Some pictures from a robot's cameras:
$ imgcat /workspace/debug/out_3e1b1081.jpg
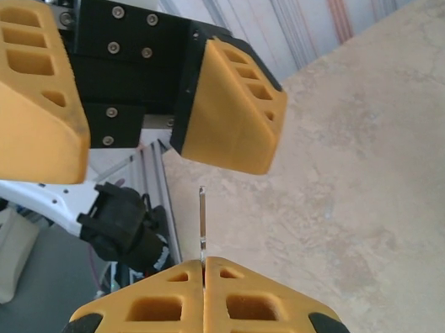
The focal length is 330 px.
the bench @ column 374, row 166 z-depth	44.5 cm
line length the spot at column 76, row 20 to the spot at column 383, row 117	46.8 cm
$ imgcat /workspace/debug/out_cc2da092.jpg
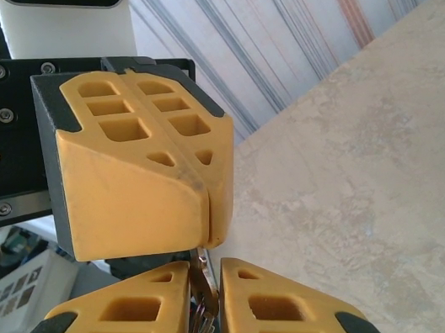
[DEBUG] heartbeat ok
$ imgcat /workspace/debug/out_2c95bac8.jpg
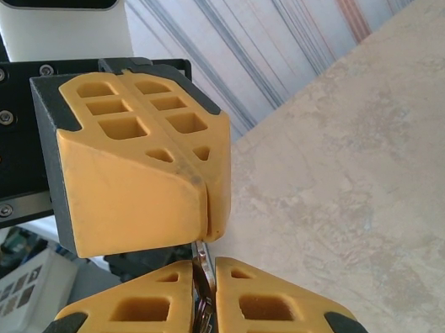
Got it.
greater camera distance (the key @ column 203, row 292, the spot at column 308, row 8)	the spot at column 308, row 8
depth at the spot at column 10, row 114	11.4 cm
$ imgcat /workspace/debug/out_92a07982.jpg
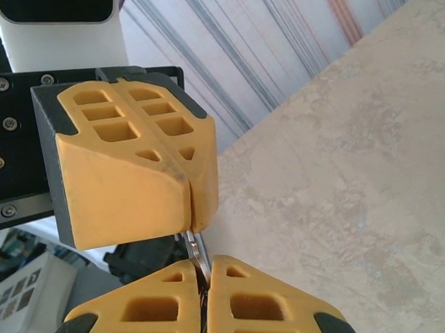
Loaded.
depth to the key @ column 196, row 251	8.9 cm
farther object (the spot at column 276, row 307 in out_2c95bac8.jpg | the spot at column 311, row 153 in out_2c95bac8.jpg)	the spot at column 311, row 153 in out_2c95bac8.jpg
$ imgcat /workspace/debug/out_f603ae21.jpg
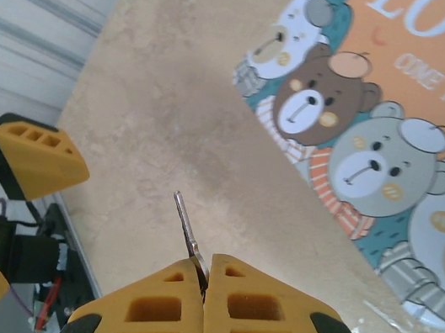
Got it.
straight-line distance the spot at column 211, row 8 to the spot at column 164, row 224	24.8 cm
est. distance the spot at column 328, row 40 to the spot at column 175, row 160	21.5 cm
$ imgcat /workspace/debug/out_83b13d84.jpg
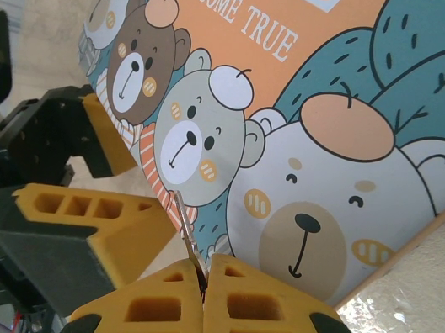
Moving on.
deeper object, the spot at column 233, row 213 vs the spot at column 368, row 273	the spot at column 233, row 213
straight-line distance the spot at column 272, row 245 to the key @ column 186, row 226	3.1 cm
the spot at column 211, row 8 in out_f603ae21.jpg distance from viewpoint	37.2 cm
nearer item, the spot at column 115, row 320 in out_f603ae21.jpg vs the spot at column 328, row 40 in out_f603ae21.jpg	the spot at column 115, row 320 in out_f603ae21.jpg
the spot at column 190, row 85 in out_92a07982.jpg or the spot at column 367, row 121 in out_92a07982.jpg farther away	the spot at column 190, row 85 in out_92a07982.jpg
